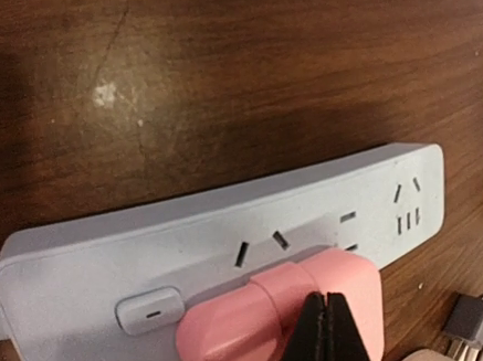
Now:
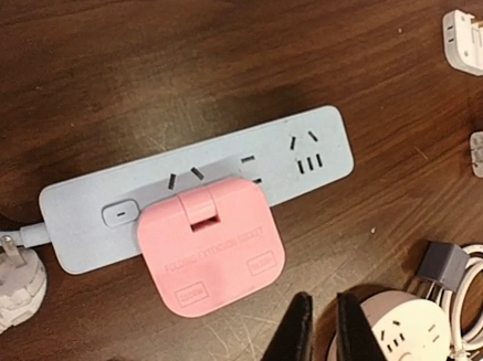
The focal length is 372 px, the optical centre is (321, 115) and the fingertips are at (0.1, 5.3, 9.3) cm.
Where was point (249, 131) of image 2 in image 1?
[354, 176]
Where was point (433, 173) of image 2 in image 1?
[476, 221]
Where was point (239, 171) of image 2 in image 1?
[335, 235]
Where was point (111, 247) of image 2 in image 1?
out of view
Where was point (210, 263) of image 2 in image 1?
out of view
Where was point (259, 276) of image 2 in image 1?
out of view
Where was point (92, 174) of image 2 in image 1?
[101, 239]
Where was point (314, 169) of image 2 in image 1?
[411, 228]
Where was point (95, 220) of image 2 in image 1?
[103, 322]
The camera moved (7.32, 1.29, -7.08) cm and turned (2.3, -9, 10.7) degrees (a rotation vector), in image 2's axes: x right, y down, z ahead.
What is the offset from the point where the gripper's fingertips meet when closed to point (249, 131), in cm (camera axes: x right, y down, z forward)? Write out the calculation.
Match in image 1: (354, 176)
Lens distortion: small
Corrected for the turn = (354, 176) rotated by (-2.3, 9, -10.7) degrees = (427, 180)
Parallax in x = 427 - 249 = 178 px
Pixels from centre = 427 - 321 = 106 px
Depth = (focal length * move right - pixels from centre * move ahead) / parallax = (372 * 7.32 - 106 * (-7.08)) / 178 = (2723.04 - (-750.48)) / 178 = 3473.52 / 178 = 19.5 cm
Right of the camera = (x - centre x) * depth / focal length = (249 - 321) * 19.5 / 372 = -3.8 cm
Down from the camera = (y - centre y) * depth / focal length = (131 - 115) * 19.5 / 372 = 0.8 cm
From the fingertips = (right, down, depth) - fingertips = (-3.8, 0.8, 19.5) - (0.1, 5.3, 9.3) = (-3.9, -4.5, 10.2) cm
Would the fingertips close on that exact spot? no
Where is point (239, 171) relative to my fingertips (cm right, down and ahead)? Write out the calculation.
Match in image 1: (335, 235)
Lens distortion: small
Corrected for the turn = (335, 235) rotated by (-2.3, 9, -10.7) degrees = (419, 244)
Parallax in x = 419 - 239 = 180 px
Pixels from centre = 419 - 321 = 98 px
Depth = (focal length * move right - pixels from centre * move ahead) / parallax = (372 * 7.32 - 98 * (-7.08)) / 180 = (2723.04 - (-693.84)) / 180 = 3416.88 / 180 = 19.0 cm
Right of the camera = (x - centre x) * depth / focal length = (239 - 321) * 19.0 / 372 = -4.2 cm
Down from the camera = (y - centre y) * depth / focal length = (171 - 115) * 19.0 / 372 = 2.9 cm
From the fingertips = (right, down, depth) - fingertips = (-4.2, 2.9, 19.0) - (0.1, 5.3, 9.3) = (-4.3, -2.4, 9.7) cm
Would the fingertips close on that exact spot? no
